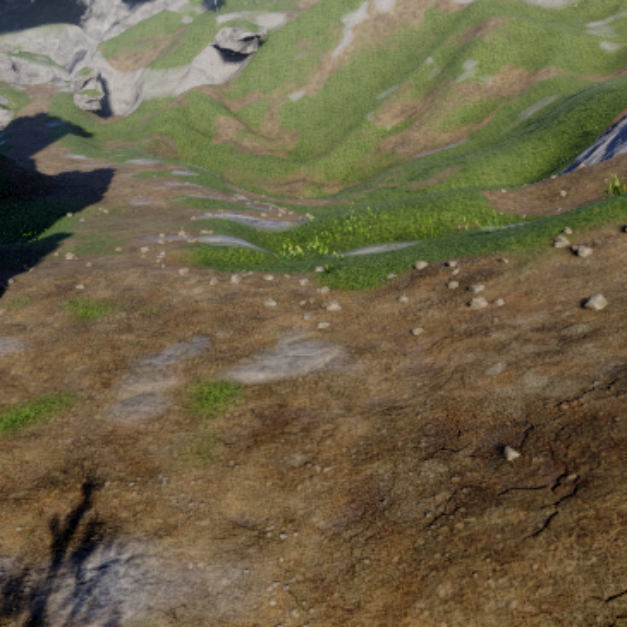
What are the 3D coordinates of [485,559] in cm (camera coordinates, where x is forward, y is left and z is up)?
(502, -159, -229)

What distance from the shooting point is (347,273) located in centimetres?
1381

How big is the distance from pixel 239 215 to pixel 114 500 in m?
20.2

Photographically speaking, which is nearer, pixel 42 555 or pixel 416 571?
pixel 416 571

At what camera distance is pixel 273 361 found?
10013 millimetres

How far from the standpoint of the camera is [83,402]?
916 centimetres

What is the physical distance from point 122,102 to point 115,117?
272 cm

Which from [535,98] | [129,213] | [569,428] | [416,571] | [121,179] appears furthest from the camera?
[535,98]

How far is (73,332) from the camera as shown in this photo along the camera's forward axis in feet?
38.0

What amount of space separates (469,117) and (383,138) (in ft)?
28.1

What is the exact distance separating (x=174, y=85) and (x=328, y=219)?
198 feet

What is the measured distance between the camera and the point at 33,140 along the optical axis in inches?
2218

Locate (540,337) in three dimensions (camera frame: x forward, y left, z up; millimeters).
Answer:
(8457, -3398, -395)

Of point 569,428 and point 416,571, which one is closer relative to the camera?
point 416,571

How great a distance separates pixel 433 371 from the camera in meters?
8.54

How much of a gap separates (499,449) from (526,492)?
33.3 inches

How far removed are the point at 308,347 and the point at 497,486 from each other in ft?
17.0

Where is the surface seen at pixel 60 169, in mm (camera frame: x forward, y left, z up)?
(42897, 19741, 11104)

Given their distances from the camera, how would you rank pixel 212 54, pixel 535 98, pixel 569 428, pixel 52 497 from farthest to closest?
1. pixel 212 54
2. pixel 535 98
3. pixel 52 497
4. pixel 569 428

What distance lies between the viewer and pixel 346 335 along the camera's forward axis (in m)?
10.6

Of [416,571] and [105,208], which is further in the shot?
[105,208]

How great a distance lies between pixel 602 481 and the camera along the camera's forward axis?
5.19m

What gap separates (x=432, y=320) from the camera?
10226 millimetres
